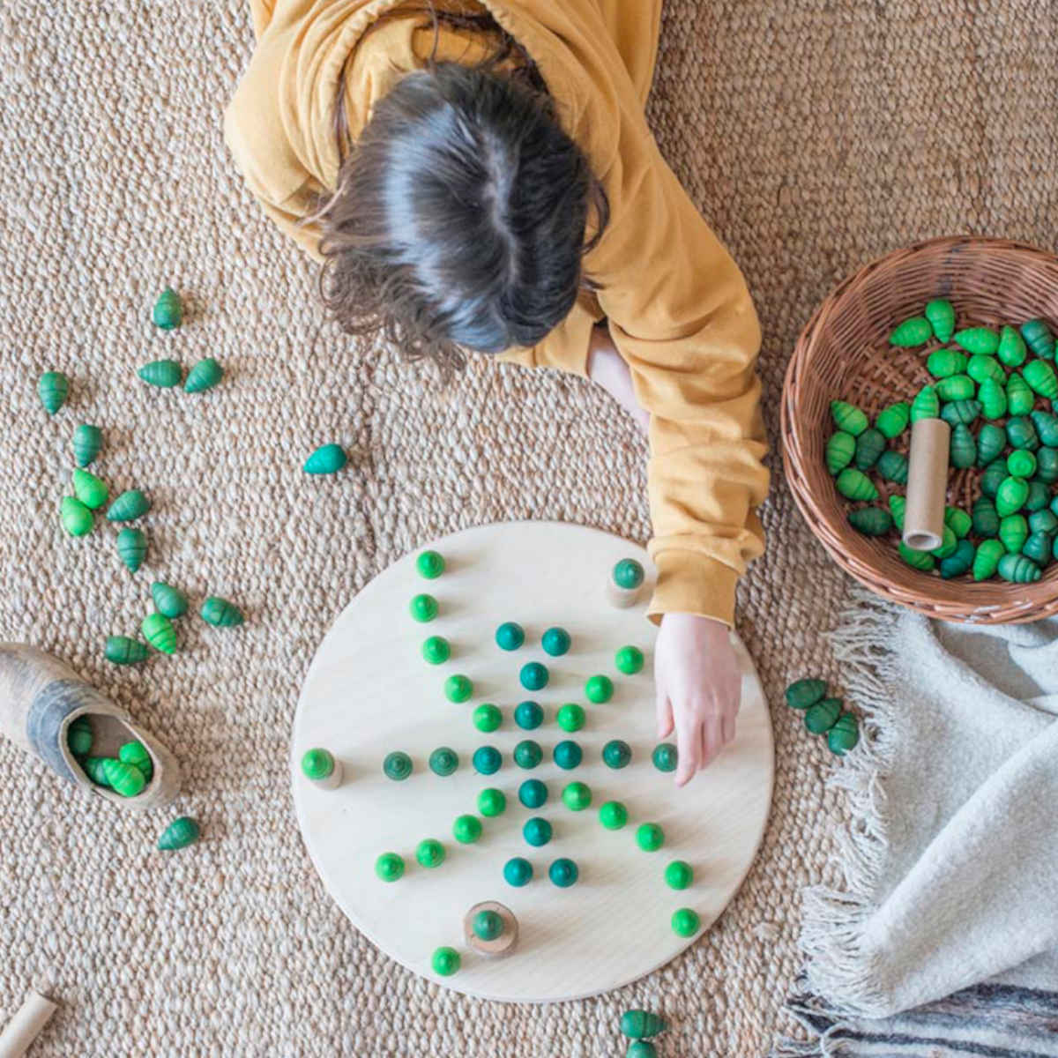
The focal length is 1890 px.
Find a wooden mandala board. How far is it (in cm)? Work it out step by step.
Pixel: (422, 805)
Edge pixels: (371, 581), (663, 962)
Size in the image = √((663 - 371)² + (962 - 581)²) = 480 px
Real size ≈ 38.7 cm
Depth = focal length · real size / size in the image = 1890 · 38.7 / 480 = 152.4 cm
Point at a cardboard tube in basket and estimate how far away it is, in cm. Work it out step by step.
Pixel: (927, 485)
Edge pixels: (921, 550), (932, 419)
Size in the image = √((932 - 921)² + (550 - 419)²) = 131 px
Real size ≈ 10.2 cm
Depth = focal length · real size / size in the image = 1890 · 10.2 / 131 = 147.2 cm
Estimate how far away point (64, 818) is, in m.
1.571
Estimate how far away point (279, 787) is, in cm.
155.5
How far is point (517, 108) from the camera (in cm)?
114.1
